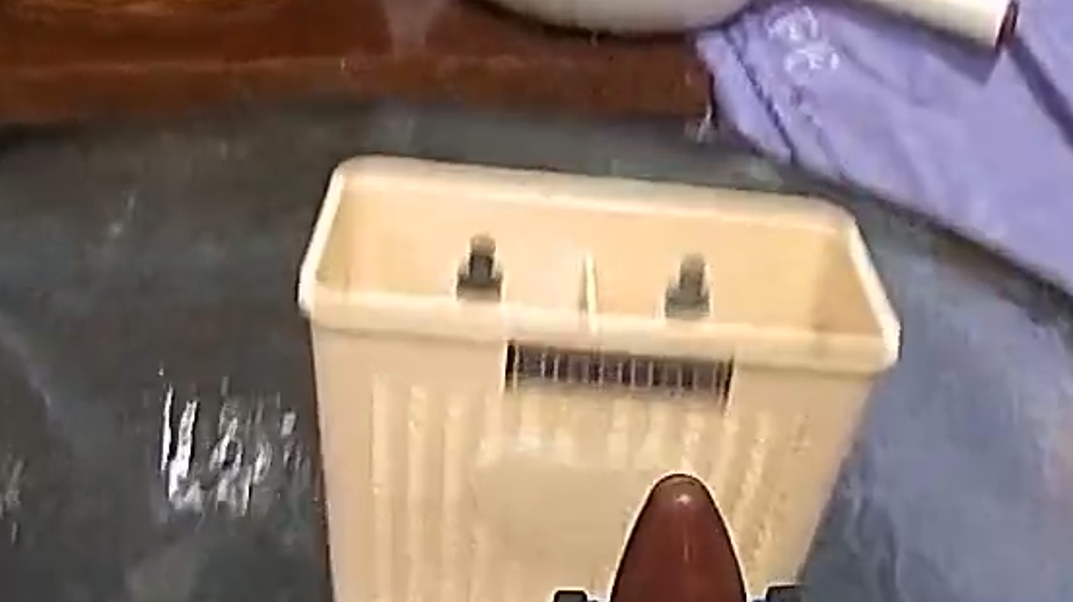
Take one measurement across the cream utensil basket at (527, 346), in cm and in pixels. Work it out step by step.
Actual size ≈ 13.4 cm
Edge pixels: (322, 451), (864, 406)
Apparent size = √((864 − 322)² + (451 − 406)²) = 544 px
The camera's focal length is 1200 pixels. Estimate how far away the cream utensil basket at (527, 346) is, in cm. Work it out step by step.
Depth = focal length × actual size / apparent size = 1200 × 13.4 / 544 = 29.6 cm
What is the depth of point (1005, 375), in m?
0.58
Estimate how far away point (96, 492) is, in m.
0.40
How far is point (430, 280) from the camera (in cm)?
33.2
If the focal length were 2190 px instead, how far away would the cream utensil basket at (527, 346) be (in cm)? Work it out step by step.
Depth = focal length × actual size / apparent size = 2190 × 13.4 / 544 = 53.9 cm
